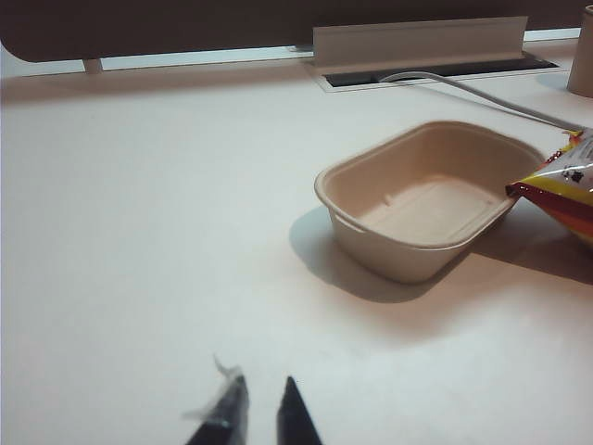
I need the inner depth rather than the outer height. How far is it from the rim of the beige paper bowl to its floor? 4.6 cm
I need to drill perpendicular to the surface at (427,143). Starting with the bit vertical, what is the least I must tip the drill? 71 degrees
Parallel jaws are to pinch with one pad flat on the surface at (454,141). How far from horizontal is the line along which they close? 21 degrees
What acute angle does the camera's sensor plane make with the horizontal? 52 degrees
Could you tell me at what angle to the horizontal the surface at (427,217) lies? 1 degree
